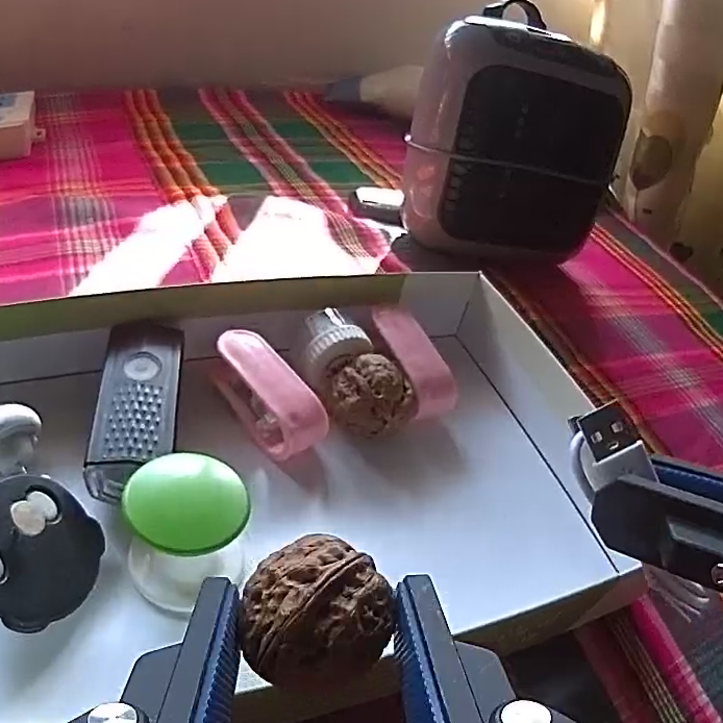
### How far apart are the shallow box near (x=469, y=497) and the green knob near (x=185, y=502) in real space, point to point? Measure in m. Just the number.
0.106

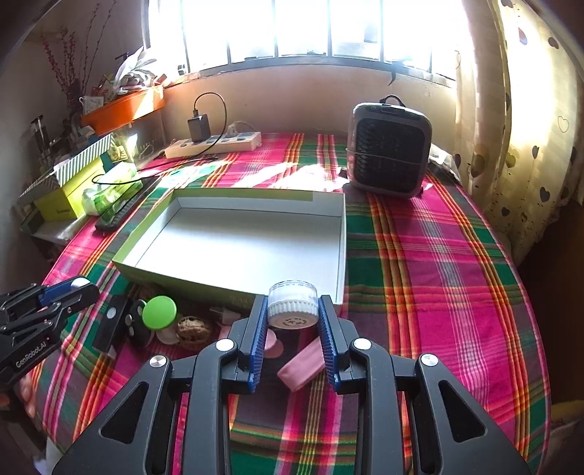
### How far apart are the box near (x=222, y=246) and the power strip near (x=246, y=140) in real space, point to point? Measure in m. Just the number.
0.307

